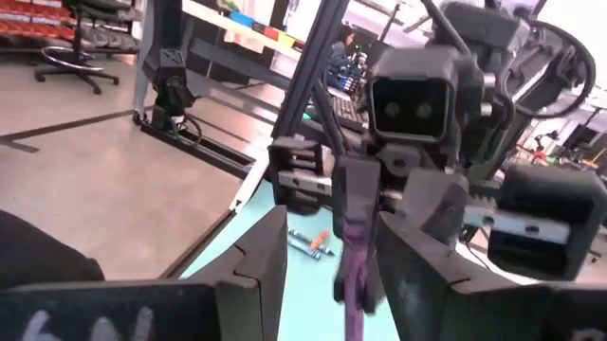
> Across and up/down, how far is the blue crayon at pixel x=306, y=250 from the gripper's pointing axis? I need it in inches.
0.4 inches left, 9.1 inches down.
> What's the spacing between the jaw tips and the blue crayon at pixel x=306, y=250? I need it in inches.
About 15.5 inches.
